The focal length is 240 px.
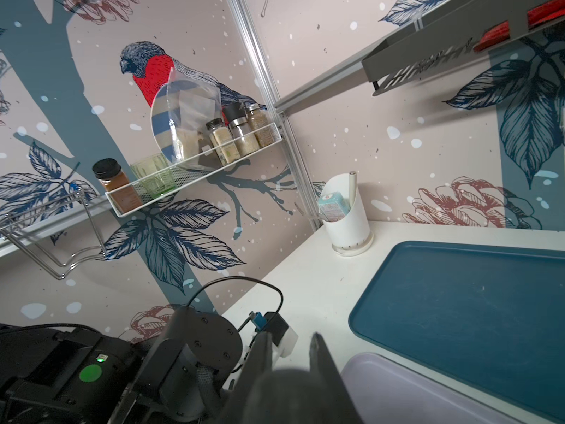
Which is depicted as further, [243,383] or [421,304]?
[421,304]

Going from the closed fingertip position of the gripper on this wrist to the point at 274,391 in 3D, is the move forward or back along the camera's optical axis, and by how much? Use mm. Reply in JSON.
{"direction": "back", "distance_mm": 29}

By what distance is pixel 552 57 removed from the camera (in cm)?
36.2

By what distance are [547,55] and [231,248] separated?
76.9 cm

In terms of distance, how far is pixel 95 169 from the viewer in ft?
1.463

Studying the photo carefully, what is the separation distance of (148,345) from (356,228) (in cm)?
48.1

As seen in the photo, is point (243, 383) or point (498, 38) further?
point (498, 38)

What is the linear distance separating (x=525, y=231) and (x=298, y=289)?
485 mm

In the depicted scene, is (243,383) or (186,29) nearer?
(243,383)

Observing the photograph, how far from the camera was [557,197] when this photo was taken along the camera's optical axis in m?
0.422

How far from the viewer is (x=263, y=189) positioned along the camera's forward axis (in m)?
0.801

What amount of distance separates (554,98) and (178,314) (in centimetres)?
62.7

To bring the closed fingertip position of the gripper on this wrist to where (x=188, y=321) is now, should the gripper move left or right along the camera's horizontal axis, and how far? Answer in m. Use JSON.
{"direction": "left", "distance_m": 0.088}

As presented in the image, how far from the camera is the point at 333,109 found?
0.676 meters

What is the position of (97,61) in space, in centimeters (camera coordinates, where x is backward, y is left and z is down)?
(-54.5, 41.6, -31.7)

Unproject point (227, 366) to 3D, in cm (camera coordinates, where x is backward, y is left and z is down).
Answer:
(-20.4, 4.6, 12.2)

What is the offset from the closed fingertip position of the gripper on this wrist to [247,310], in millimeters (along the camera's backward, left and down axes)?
(-515, 90, 182)

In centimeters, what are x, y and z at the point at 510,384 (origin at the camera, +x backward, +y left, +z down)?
(-27.2, -26.6, 18.8)

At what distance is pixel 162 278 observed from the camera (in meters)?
0.635

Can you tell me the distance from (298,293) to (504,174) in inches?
19.53

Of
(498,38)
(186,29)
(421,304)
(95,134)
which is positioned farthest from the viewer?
(186,29)

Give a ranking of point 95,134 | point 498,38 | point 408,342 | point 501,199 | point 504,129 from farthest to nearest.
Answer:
point 95,134 > point 501,199 > point 504,129 > point 408,342 > point 498,38

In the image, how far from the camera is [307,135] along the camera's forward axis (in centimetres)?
78.6

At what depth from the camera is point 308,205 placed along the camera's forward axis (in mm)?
898

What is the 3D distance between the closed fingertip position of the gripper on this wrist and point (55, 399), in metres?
0.209

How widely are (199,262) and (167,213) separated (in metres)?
0.154

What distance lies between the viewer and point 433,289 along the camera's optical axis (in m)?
0.425
